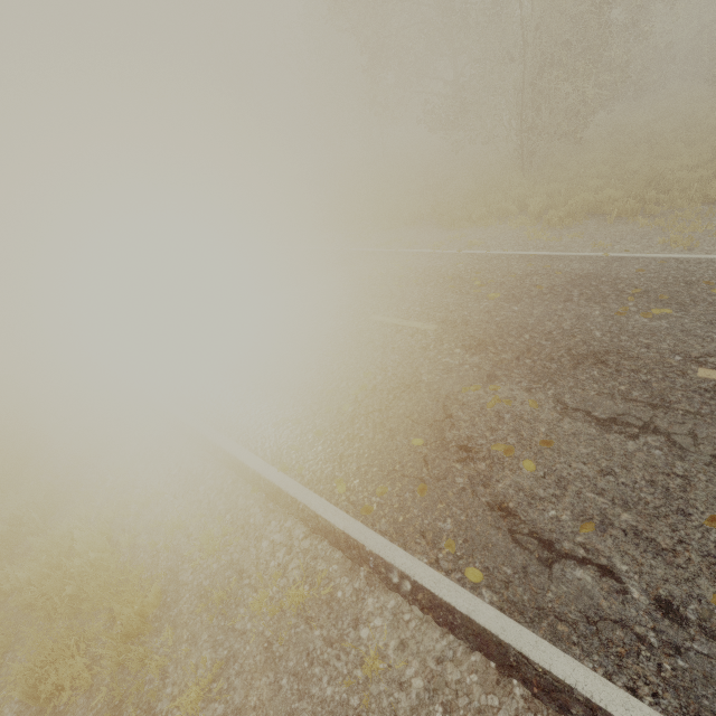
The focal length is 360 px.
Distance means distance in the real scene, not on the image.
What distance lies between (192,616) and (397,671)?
2172mm

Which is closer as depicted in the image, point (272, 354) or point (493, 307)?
point (493, 307)

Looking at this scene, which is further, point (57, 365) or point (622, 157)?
point (622, 157)

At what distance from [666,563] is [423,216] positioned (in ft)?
39.8

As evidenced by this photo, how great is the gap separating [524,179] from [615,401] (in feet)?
35.7

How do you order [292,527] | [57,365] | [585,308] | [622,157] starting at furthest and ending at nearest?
[622,157] > [57,365] > [585,308] > [292,527]

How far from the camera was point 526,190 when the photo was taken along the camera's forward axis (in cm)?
1134

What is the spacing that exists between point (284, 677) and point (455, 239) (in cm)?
1026

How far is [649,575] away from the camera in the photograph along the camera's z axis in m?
2.87

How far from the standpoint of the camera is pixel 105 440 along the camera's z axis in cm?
664

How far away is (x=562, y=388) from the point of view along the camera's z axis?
457 centimetres

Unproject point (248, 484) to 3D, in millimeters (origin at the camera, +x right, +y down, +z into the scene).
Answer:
(-1483, 1726, 4867)

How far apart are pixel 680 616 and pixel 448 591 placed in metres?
1.68

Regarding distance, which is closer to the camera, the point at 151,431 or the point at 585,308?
the point at 585,308

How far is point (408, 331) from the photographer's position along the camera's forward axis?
21.5 feet

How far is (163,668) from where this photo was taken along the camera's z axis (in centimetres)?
339

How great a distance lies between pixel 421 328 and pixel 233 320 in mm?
4949

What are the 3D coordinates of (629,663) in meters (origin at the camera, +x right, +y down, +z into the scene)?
(1.92, 2.17, 2.53)

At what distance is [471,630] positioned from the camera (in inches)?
116

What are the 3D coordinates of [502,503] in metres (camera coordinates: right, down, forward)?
(1.47, 1.48, 3.63)

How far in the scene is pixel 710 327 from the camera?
15.8ft

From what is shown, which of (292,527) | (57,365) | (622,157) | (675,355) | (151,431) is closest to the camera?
(292,527)
